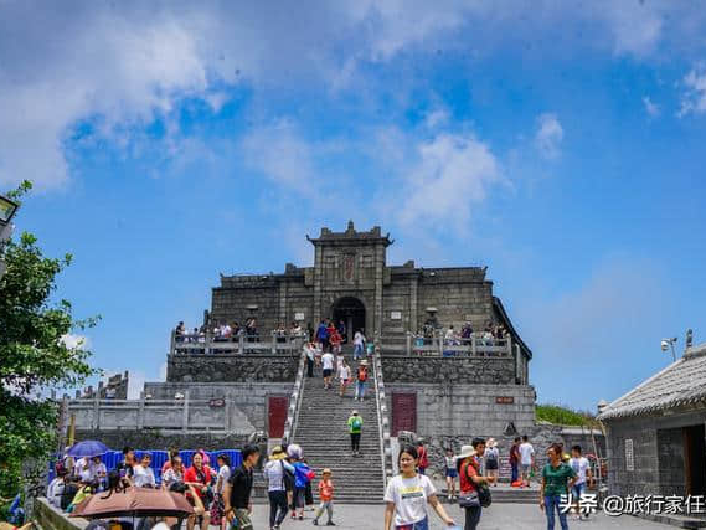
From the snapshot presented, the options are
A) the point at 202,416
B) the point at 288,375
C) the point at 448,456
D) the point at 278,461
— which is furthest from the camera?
the point at 288,375

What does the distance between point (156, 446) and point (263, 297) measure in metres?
12.6

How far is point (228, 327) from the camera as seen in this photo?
34090mm

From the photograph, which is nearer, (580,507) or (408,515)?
(408,515)

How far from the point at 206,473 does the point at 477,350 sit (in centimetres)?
1957

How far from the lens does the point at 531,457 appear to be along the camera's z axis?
20686 mm

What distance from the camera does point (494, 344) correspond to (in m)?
31.7

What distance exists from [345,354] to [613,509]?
1623 centimetres

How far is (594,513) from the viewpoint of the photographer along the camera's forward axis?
17.8 metres

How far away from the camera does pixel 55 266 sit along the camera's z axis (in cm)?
1644

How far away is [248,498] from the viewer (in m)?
9.54

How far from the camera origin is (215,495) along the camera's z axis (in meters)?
12.5

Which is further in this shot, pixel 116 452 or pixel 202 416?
pixel 202 416

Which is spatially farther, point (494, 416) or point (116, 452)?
point (494, 416)

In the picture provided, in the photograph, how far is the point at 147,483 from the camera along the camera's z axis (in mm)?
12880

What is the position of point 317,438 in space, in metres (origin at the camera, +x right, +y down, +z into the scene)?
(-0.93, 4.51, 23.14)

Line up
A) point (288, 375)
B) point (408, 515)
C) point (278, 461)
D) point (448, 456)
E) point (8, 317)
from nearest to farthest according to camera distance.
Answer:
point (408, 515) < point (278, 461) < point (8, 317) < point (448, 456) < point (288, 375)

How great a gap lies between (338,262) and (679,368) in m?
19.5

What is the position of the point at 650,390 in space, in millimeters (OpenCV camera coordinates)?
(6074, 2557, 18085)

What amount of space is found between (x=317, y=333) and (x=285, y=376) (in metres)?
2.90

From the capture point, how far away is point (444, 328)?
3555cm

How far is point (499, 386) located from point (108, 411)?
475 inches

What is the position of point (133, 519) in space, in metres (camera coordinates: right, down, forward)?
(-2.21, 2.57, 9.00)
